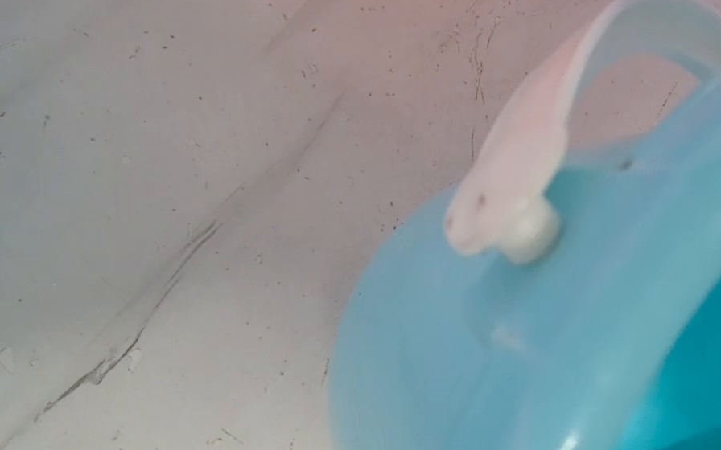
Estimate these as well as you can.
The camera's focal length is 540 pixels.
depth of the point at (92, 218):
30.7 cm
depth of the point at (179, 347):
29.4 cm
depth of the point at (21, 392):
28.3 cm
